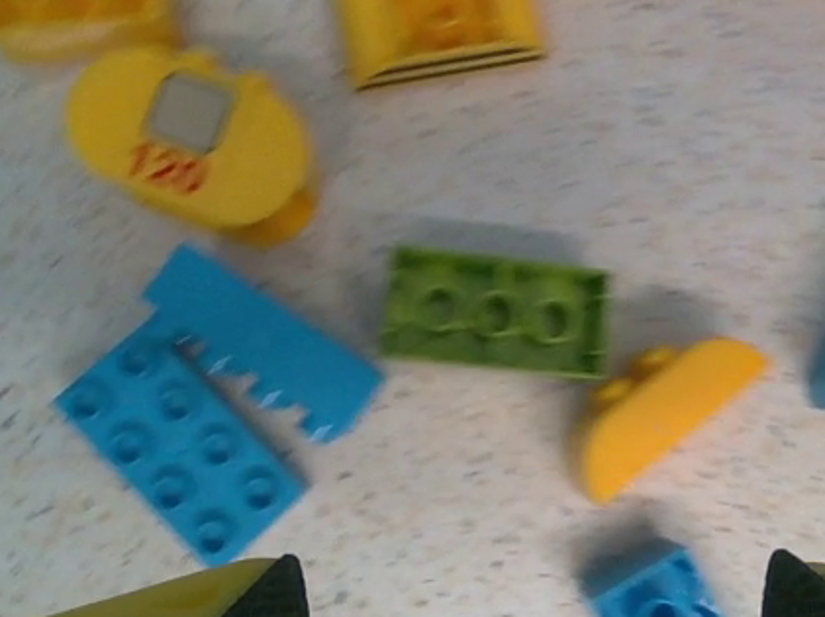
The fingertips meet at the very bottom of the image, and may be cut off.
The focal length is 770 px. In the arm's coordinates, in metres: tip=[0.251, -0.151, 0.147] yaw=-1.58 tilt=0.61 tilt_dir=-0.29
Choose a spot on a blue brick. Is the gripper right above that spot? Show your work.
Blue brick: at (651, 600)
Spot straight below the gripper: (453, 486)
Gap right in the picture ≈ 0.054 m
Gap up in the picture ≈ -0.030 m
Picture right, in the arm's axes = (cos(yaw), sin(yaw)) = (cos(-1.58), sin(-1.58)) = (-0.009, -1.000)
Picture up, in the arm's axes = (-sin(yaw), cos(yaw)) = (1.000, -0.009)
Move = gap right × picture right + gap up × picture up = 0.054 × (-0.009, -1.000) + (-0.030) × (1.000, -0.009) = (-0.030, -0.054) m
New position = tip + move = (0.251, -0.151) + (-0.030, -0.054) = (0.221, -0.205) m
Length of the move = √((-0.030)² + (-0.054)²) = 0.062 m
Lined up (within 0.02 m)? 0.062 ≥ 0.02, so no
